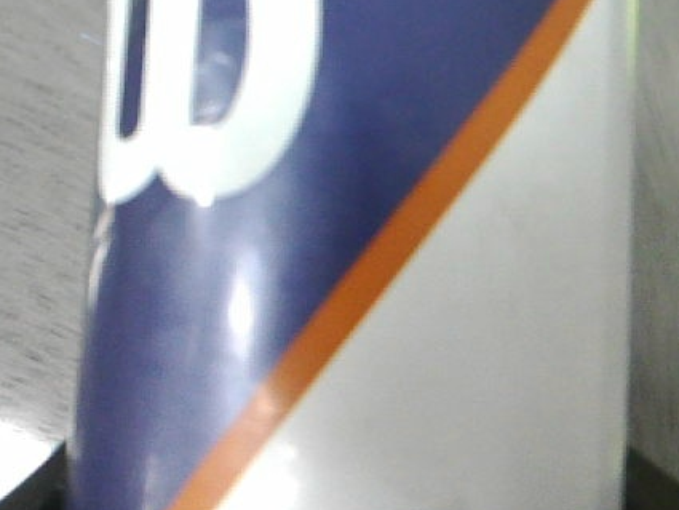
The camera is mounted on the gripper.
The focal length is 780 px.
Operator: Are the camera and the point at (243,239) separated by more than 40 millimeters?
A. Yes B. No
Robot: A. Yes
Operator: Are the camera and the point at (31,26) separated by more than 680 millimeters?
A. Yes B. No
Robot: B. No
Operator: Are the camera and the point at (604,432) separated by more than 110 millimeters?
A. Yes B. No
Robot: B. No
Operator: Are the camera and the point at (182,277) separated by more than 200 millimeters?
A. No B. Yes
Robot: A. No
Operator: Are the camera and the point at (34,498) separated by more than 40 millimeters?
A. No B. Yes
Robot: B. Yes
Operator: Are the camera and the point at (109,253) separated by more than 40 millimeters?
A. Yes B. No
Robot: A. Yes
